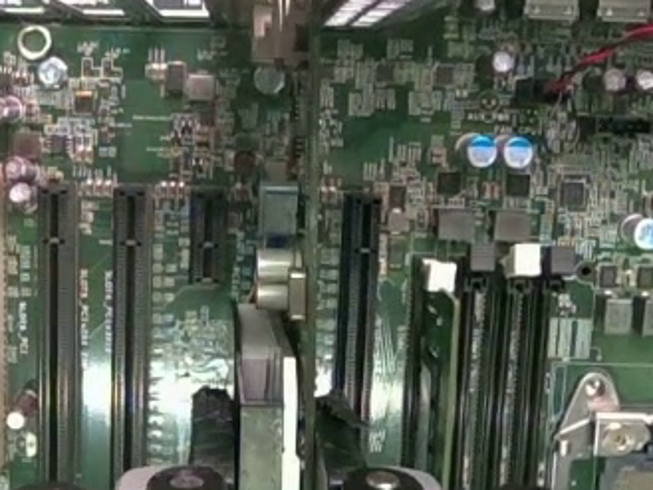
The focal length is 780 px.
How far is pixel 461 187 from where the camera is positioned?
21.7cm

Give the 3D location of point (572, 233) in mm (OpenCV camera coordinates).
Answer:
(66, -4, 222)

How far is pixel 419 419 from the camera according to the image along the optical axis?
0.226 m

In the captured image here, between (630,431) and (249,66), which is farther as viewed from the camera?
(630,431)

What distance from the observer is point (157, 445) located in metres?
0.220

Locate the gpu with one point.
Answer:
[268,435]

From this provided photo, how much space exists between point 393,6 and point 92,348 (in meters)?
0.124

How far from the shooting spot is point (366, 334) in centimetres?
21.8

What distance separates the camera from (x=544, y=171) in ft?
0.715

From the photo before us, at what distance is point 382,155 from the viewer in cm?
21.3

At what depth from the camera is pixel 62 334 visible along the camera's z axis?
211mm

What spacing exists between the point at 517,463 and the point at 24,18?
7.16 inches

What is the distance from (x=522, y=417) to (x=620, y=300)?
0.042 meters

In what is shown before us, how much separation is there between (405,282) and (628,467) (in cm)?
8.1

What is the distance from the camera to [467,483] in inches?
9.08

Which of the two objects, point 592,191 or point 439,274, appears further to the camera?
point 592,191

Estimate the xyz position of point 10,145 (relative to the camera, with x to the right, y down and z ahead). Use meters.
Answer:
(-0.085, -0.027, 0.201)
